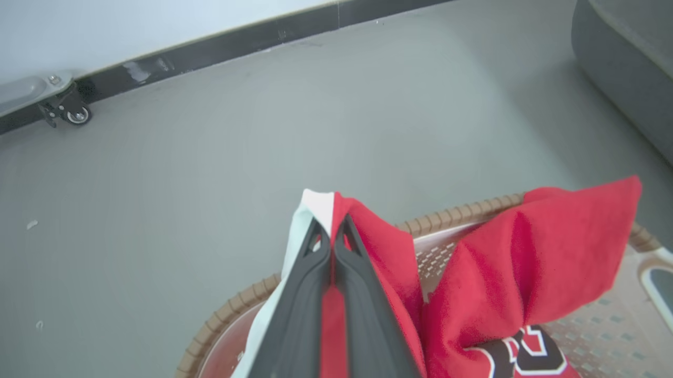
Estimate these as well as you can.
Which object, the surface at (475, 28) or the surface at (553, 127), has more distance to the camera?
surface at (475, 28)
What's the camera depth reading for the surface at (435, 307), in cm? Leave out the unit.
16.5
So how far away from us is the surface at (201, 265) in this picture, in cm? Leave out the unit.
31.7
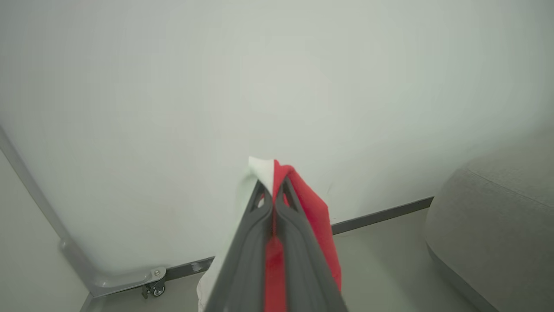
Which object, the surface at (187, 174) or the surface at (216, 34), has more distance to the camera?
surface at (187, 174)
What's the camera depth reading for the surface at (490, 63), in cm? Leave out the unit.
63.2
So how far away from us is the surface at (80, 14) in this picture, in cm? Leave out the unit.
40.3
